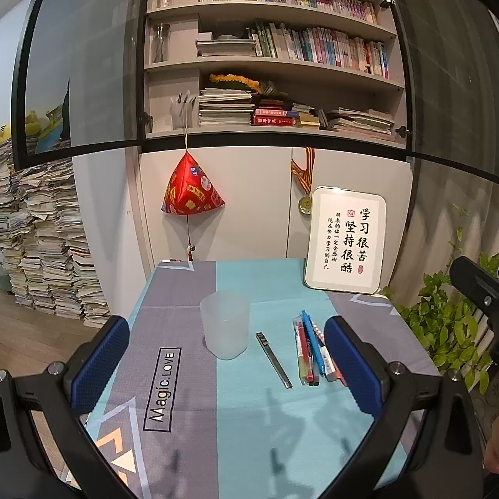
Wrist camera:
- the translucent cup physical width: 7.1 cm
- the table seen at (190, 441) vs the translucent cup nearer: the table
